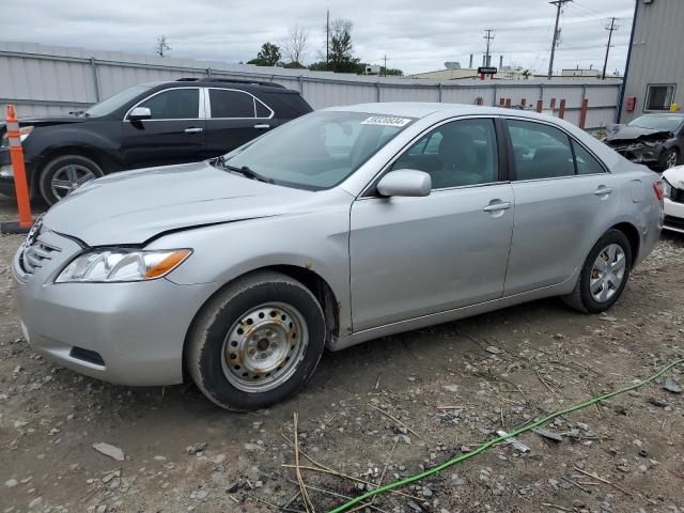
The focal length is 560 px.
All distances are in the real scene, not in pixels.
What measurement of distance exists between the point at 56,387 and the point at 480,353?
262cm

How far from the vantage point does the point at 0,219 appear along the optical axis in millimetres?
7027

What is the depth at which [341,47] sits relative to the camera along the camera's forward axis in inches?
1863

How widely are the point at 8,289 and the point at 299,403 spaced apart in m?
3.02

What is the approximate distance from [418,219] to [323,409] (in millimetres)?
1192

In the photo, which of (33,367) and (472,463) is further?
(33,367)

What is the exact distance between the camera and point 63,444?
266 cm

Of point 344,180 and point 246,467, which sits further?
point 344,180

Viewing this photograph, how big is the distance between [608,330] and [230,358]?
9.82 feet

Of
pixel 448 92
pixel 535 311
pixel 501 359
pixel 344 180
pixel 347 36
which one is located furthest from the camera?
pixel 347 36

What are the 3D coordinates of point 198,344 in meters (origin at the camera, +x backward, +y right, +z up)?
(-2.63, -0.68, -0.41)

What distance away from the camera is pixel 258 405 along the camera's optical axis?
290cm

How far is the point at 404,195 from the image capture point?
120 inches

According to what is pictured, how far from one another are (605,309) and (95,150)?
20.0 ft

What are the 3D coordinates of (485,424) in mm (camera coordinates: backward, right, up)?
(-2965, 761, -891)

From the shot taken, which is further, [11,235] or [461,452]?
[11,235]

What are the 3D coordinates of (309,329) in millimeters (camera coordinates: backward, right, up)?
(-2961, -172, -387)

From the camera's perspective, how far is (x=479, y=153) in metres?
3.70

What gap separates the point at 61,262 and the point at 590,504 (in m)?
2.60

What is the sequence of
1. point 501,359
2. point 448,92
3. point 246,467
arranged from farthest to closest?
point 448,92 > point 501,359 > point 246,467

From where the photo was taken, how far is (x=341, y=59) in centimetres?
4709

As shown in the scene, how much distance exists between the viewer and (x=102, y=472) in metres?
2.47

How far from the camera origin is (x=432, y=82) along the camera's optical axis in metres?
19.6
